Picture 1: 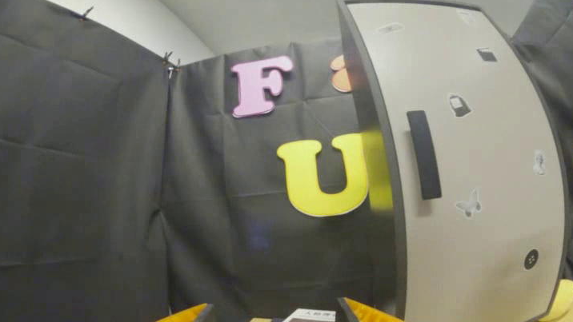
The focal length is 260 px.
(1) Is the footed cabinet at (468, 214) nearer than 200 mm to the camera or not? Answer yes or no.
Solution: no
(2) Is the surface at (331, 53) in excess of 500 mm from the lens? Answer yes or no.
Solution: yes
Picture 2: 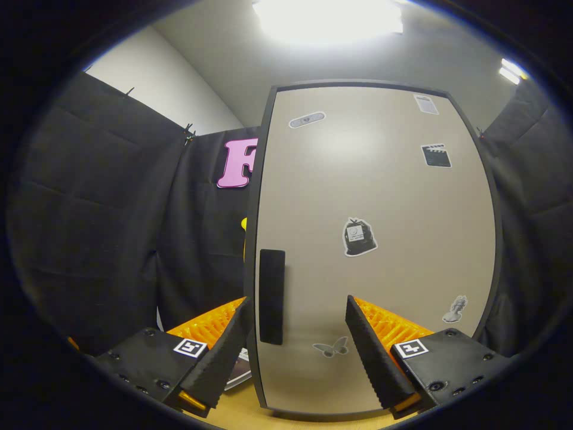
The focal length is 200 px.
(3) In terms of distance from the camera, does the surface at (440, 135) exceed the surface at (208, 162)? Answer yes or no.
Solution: no
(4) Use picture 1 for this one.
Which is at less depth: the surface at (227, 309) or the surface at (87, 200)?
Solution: surface at (87, 200)
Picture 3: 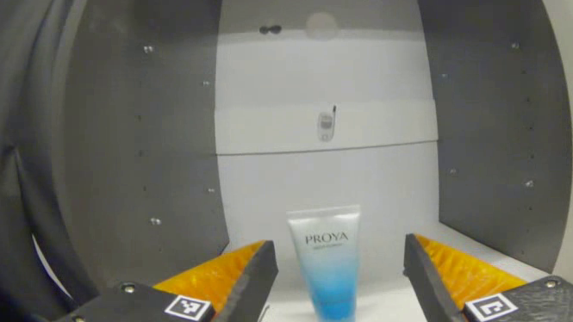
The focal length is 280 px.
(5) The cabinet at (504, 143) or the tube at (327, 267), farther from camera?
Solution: cabinet
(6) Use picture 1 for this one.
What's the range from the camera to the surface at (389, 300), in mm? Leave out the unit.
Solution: 400
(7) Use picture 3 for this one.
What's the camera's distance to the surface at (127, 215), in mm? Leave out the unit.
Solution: 200
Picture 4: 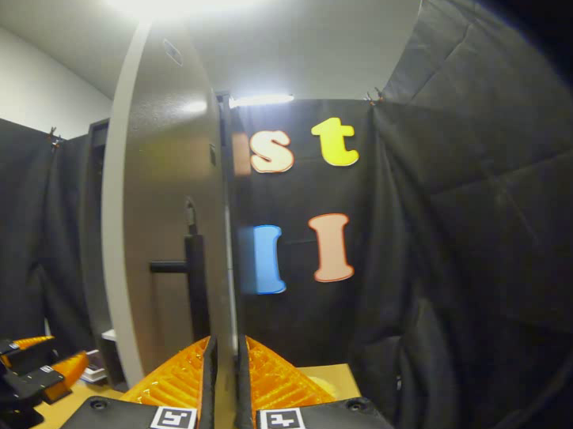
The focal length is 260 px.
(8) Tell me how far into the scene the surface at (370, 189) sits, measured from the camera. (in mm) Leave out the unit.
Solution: 1099
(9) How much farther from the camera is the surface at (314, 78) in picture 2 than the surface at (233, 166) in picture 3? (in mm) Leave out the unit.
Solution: 1162
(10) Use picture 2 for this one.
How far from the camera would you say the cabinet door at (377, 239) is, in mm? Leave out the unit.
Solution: 210
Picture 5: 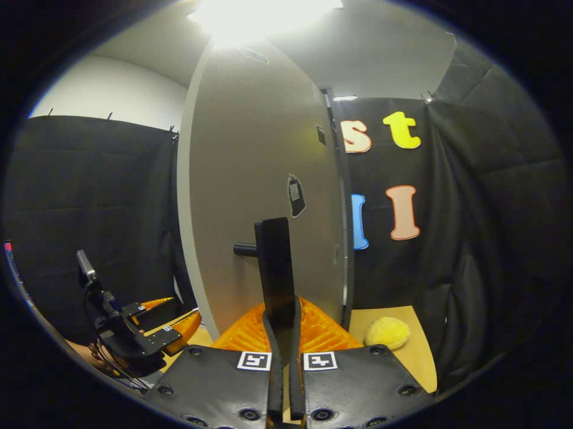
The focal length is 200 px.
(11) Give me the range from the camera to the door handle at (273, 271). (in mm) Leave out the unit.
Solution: 112
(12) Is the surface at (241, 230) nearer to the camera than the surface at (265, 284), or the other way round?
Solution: surface at (265, 284)
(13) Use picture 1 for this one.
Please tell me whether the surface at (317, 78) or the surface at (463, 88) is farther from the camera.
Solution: surface at (317, 78)
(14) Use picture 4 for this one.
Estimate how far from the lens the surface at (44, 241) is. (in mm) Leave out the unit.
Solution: 773
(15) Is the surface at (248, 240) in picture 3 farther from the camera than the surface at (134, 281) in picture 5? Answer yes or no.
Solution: no
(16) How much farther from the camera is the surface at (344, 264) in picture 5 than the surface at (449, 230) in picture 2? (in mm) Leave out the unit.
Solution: 187
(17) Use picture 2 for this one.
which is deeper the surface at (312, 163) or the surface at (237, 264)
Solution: surface at (237, 264)
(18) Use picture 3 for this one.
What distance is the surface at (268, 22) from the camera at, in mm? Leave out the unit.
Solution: 443
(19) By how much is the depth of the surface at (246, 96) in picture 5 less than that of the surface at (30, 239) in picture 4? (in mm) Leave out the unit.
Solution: 606
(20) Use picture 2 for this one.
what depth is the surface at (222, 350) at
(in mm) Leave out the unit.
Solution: 72
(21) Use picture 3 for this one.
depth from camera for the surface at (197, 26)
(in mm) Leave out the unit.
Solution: 348
